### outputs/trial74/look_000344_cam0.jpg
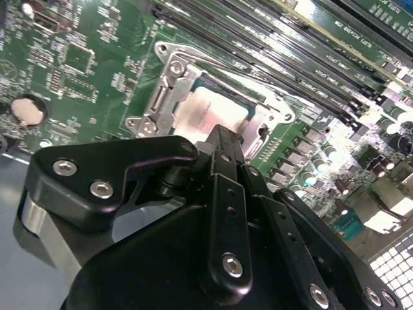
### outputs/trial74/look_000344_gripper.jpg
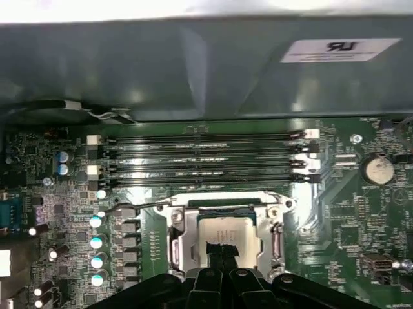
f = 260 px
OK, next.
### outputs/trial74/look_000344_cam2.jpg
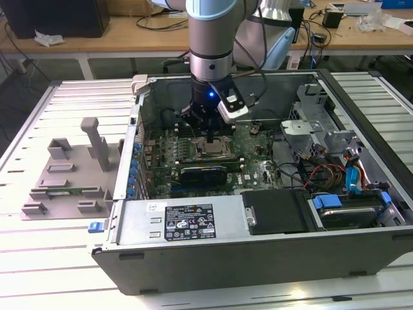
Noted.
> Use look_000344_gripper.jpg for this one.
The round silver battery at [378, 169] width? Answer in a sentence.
The round silver battery at [378, 169] is approximately 22 millimeters in width.
